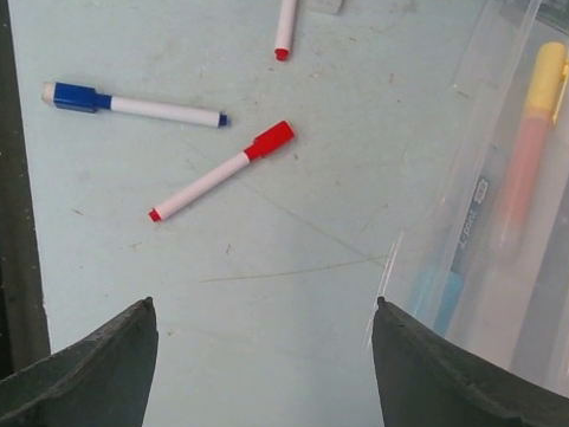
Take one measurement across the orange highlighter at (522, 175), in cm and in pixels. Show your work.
Physical size ≈ 11.8 cm
Endpoints: (500, 255), (559, 43)
Size in the image = sqrt((559 - 500)^2 + (255 - 43)^2) = 220 px
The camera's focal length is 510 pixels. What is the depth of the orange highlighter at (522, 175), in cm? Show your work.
Distance from the camera = focal length * physical size / size in the image = 510 * 11.8 / 220 = 27.4 cm
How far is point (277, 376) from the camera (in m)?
0.328
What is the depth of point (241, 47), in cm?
33.6
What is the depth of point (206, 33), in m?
0.332
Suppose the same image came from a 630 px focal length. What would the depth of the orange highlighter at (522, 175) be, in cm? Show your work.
Distance from the camera = focal length * physical size / size in the image = 630 * 11.8 / 220 = 33.8 cm
